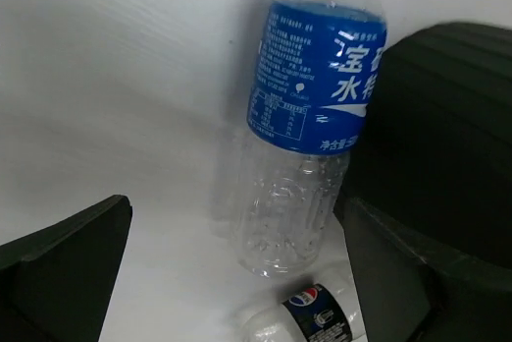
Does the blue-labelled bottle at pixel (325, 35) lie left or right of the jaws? right
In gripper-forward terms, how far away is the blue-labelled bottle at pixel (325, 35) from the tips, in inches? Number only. 2.8
